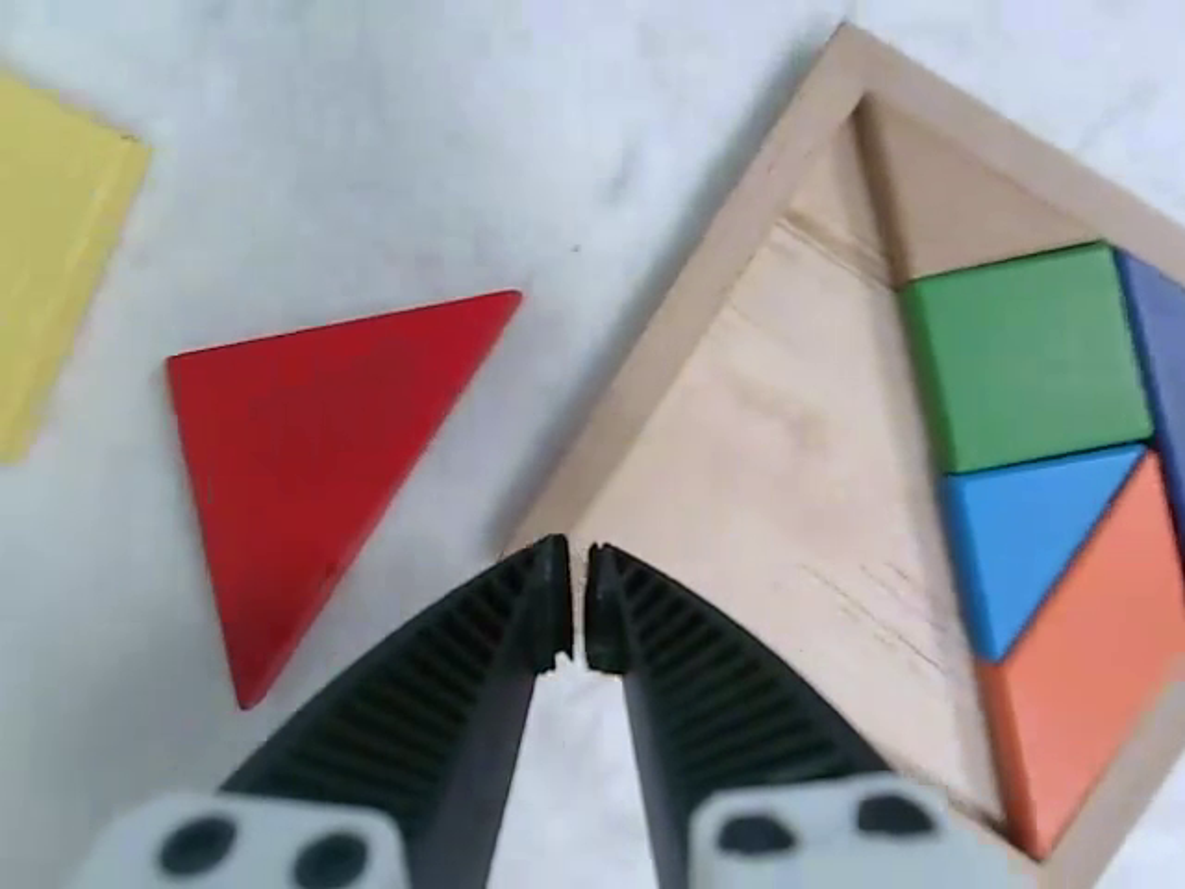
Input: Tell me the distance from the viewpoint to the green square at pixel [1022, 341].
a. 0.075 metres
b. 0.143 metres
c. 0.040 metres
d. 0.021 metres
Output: b
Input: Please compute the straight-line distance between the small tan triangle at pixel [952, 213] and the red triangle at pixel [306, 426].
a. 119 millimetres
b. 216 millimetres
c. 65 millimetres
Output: a
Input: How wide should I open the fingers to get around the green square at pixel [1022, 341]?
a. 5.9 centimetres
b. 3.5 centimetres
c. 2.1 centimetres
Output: b
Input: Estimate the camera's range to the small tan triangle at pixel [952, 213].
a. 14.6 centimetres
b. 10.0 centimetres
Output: a
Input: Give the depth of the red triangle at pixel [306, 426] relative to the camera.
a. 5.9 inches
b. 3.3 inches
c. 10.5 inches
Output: a
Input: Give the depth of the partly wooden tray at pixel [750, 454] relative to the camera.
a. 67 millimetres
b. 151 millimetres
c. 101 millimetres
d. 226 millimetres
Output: b
